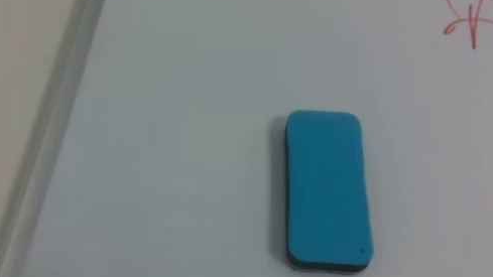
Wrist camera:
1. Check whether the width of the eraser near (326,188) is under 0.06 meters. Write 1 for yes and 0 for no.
1
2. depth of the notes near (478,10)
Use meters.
about 0.478 meters
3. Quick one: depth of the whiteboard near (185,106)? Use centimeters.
about 41.3 centimeters
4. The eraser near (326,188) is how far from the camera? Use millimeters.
about 368 millimeters
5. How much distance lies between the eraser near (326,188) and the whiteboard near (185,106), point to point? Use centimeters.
about 11.1 centimeters
